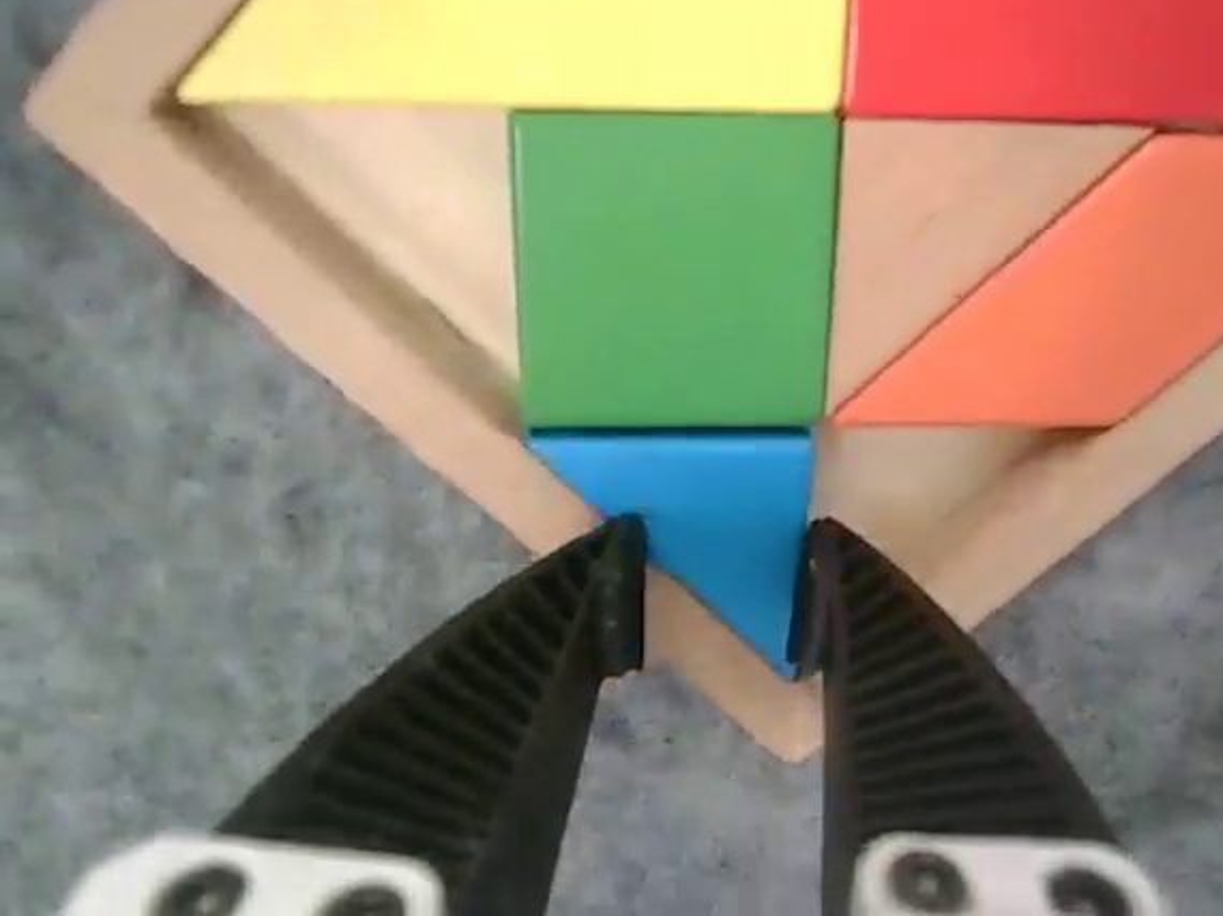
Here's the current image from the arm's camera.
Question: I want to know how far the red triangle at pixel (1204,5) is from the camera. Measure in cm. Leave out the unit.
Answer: 10.0

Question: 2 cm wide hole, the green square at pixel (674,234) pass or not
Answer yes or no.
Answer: No.

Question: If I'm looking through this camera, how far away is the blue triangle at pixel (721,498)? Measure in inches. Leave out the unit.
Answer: 4.6

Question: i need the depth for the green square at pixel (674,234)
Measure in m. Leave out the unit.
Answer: 0.106

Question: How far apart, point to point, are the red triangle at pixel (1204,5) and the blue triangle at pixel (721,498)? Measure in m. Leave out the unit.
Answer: 0.074

